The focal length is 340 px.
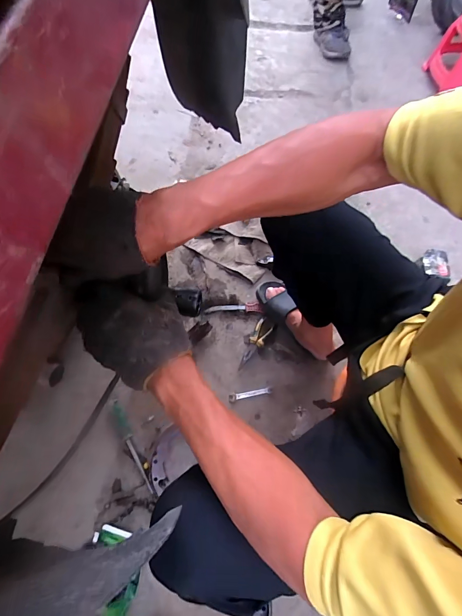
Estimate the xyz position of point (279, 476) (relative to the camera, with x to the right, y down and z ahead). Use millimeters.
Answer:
(50, 174, 347)

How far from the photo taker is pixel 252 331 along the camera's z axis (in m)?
0.974

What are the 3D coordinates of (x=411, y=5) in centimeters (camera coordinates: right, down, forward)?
(77.9, -130.7, 145.3)

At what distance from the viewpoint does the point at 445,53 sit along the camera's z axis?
1470mm

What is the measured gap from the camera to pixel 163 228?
33.9 cm

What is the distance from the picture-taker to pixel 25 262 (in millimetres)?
119

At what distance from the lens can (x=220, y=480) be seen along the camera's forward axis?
34.8cm

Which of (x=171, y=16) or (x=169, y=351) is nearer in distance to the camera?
(x=169, y=351)

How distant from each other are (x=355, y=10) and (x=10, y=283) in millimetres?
2205

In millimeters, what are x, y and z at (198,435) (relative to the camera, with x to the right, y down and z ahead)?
(-36, 139, 369)

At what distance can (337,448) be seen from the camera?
0.478 metres

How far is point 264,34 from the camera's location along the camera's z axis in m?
1.596

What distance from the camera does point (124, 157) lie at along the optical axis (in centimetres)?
116.3

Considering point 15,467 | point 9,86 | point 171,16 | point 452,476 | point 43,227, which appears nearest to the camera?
point 9,86

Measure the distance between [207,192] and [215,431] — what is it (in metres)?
0.251

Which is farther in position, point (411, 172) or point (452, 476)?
point (411, 172)

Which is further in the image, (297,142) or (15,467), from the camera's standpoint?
(15,467)

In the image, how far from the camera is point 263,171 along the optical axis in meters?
0.333

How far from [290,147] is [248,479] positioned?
0.332m

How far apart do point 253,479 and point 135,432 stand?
57.1 centimetres

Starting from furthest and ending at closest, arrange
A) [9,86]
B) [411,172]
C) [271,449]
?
[271,449]
[411,172]
[9,86]

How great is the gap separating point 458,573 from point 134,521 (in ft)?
2.371

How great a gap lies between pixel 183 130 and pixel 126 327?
1.097m
